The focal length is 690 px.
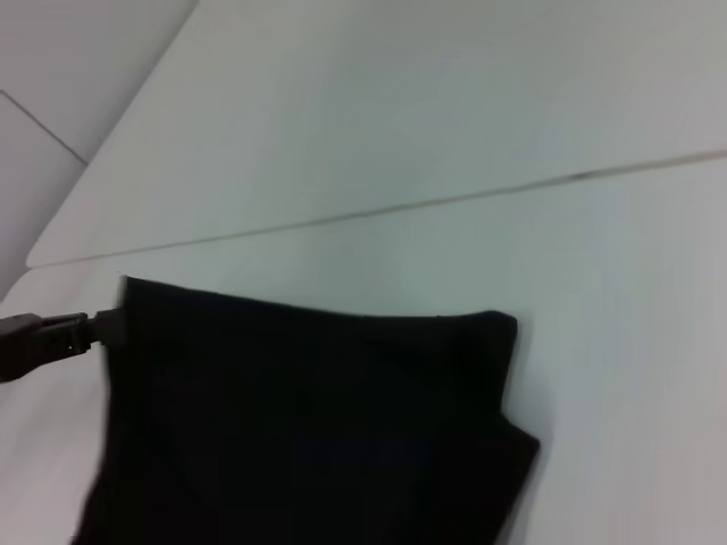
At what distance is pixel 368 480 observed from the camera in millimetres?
351

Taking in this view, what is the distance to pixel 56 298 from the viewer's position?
719 millimetres

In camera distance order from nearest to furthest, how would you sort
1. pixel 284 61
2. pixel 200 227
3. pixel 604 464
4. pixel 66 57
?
pixel 604 464 → pixel 200 227 → pixel 284 61 → pixel 66 57

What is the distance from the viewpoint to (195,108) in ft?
2.687

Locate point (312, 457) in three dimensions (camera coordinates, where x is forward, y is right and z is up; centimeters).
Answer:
(38.1, -3.1, -10.0)

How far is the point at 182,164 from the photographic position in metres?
0.744

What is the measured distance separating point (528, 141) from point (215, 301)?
24.9 centimetres

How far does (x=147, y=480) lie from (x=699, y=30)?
17.39 inches

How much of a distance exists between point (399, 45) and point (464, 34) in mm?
74

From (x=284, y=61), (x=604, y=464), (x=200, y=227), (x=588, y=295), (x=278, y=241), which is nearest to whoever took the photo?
(x=604, y=464)

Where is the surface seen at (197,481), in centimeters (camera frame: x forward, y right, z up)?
(41.9, -10.4, -12.5)

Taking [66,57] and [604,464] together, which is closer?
[604,464]

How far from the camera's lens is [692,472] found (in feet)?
0.883

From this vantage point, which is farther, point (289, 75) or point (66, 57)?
point (66, 57)

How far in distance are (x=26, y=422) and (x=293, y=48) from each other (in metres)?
0.462

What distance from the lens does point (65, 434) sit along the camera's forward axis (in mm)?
546

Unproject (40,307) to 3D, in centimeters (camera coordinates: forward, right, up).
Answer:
(72.8, -34.5, -3.3)

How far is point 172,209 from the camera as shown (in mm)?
691

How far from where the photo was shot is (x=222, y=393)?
1.474 ft

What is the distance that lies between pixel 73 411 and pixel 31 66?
1.713 feet

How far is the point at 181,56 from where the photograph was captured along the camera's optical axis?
975mm

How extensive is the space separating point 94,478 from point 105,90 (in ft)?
2.102

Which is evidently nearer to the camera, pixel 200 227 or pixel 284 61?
pixel 200 227
